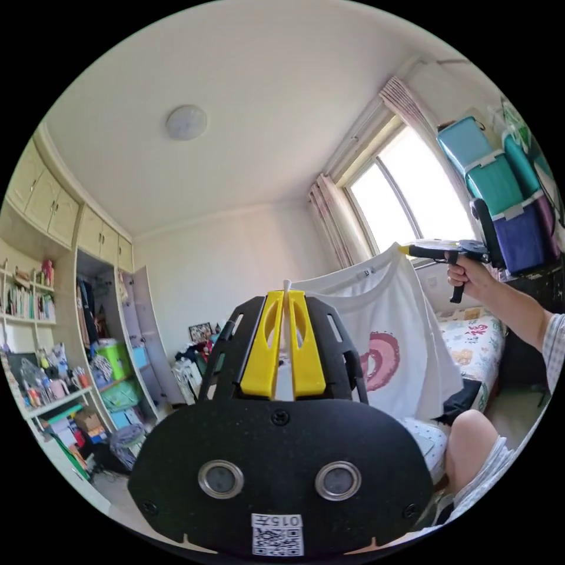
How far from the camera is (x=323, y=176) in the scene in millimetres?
2448

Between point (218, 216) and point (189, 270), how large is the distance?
108.0cm

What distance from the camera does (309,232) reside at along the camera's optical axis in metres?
3.139

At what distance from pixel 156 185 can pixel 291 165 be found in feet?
6.482

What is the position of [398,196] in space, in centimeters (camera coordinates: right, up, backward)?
(155.2, 125.2, -172.2)

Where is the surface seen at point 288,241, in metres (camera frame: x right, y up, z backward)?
(0.072, 0.862, -2.978)

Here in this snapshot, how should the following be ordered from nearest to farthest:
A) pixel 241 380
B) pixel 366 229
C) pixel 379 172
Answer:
pixel 241 380 < pixel 379 172 < pixel 366 229

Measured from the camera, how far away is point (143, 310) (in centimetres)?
202.8

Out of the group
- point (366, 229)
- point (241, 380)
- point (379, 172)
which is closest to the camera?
point (241, 380)

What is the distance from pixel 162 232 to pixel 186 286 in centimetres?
112.4

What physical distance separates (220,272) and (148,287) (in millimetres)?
1245

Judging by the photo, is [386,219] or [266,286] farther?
[266,286]

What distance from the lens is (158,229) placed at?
2.286m

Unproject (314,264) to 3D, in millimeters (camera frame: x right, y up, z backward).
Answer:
(567, 453, -3096)

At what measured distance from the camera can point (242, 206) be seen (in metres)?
2.760

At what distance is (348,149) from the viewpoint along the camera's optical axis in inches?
76.09

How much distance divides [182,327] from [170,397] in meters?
1.218

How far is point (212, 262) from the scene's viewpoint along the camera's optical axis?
255.0 centimetres

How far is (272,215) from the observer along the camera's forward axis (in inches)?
116.40

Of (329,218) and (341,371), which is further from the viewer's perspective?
(329,218)

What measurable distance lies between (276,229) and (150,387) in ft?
11.657

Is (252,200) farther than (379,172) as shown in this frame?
Yes

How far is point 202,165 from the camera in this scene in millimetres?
1590
